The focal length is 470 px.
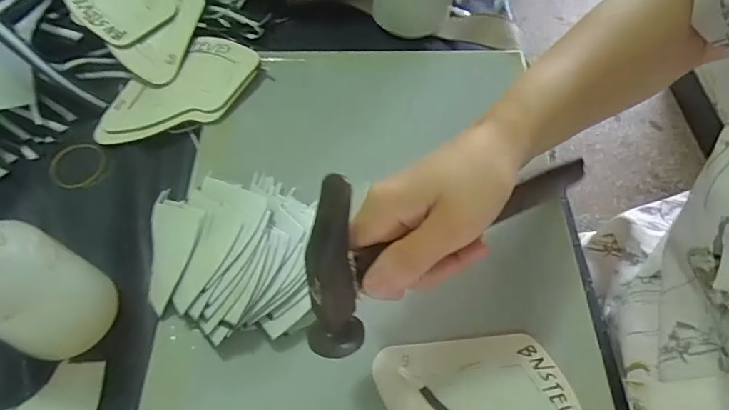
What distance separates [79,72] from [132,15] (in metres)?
0.07

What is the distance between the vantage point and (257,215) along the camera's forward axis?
318 mm

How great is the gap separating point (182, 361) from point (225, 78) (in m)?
0.24

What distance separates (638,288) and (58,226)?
0.44 m

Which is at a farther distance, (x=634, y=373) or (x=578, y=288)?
(x=578, y=288)

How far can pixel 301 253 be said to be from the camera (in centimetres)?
30.7

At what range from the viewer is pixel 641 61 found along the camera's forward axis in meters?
0.30

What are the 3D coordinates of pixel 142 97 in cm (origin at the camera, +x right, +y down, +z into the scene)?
(-20.1, -9.7, 42.3)

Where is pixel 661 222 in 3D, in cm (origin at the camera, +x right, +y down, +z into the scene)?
(24.6, 1.4, 38.6)

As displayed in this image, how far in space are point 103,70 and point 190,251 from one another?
237mm

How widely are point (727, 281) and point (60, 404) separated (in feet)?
1.24

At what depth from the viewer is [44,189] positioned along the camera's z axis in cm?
38.9

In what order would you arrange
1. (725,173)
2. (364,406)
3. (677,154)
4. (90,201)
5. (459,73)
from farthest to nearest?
(677,154), (459,73), (90,201), (364,406), (725,173)

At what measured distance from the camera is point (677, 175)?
4.214ft

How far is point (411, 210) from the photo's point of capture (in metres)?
0.24

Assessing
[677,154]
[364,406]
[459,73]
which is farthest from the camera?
[677,154]

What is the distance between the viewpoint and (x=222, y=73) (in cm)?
41.6

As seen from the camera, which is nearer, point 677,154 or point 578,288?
point 578,288

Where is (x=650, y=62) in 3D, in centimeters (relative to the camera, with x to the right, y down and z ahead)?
(18.5, -9.2, 30.1)

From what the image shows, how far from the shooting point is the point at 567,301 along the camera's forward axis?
13.26 inches

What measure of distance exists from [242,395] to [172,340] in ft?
0.20

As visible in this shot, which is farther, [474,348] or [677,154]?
[677,154]

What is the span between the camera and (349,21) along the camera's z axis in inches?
20.03
